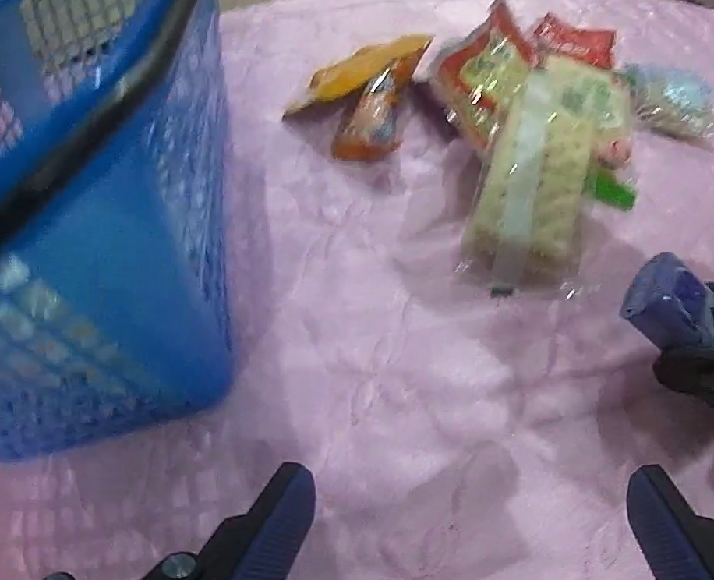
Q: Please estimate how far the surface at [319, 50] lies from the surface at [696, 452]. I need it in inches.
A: 13.1 inches
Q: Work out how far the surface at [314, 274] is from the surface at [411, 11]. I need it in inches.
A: 10.9 inches
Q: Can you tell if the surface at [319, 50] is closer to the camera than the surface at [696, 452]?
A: No
